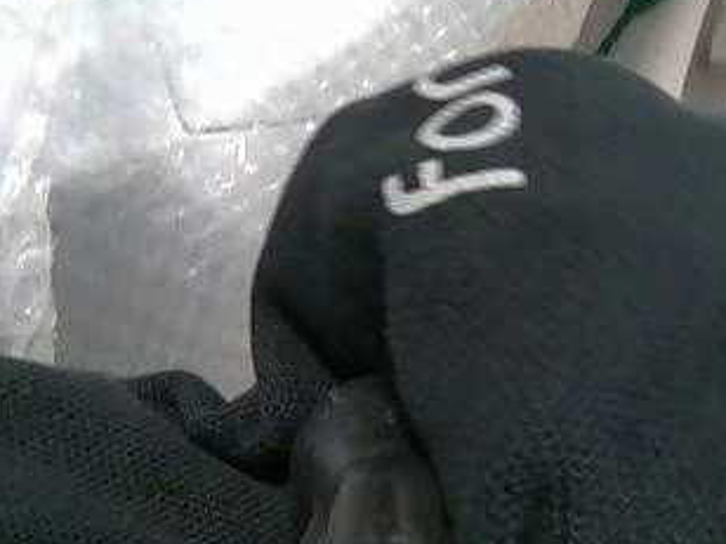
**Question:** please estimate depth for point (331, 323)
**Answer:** 10.3 centimetres, roughly.

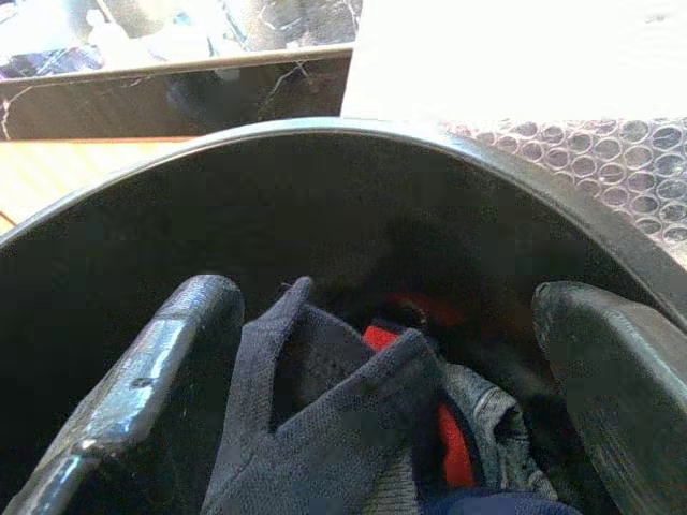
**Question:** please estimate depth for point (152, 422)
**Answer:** 5.7 centimetres, roughly.

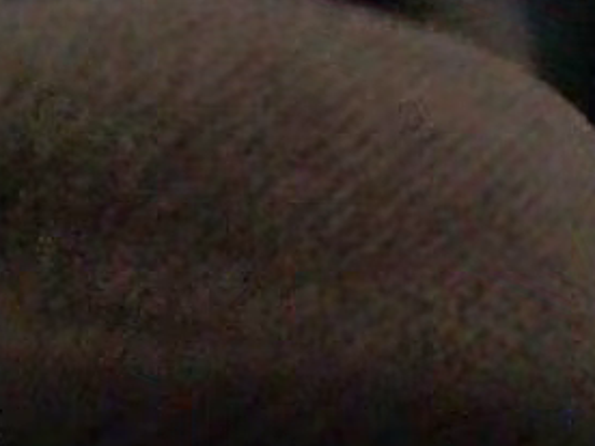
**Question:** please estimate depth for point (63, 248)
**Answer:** 5.9 centimetres, roughly.

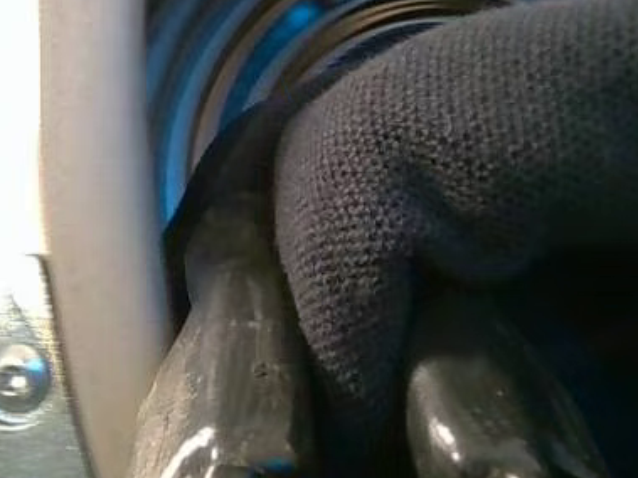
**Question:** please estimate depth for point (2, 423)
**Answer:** 8.5 centimetres, roughly.

